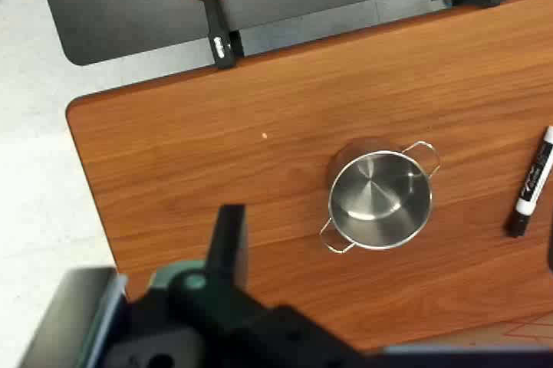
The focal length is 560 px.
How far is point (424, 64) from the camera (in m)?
0.557
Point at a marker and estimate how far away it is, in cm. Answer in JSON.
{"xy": [538, 179], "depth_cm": 58.2}
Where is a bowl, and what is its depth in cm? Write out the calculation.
Pixel: (380, 198)
Edge pixels: (374, 249), (386, 142)
Size in the image = √((386 - 374)² + (249 - 142)²) = 108 px
True size ≈ 10.8 cm
Distance from the camera = focal length · true size / size in the image = 560 · 10.8 / 108 = 56.0 cm
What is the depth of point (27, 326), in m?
1.404
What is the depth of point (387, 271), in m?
0.610
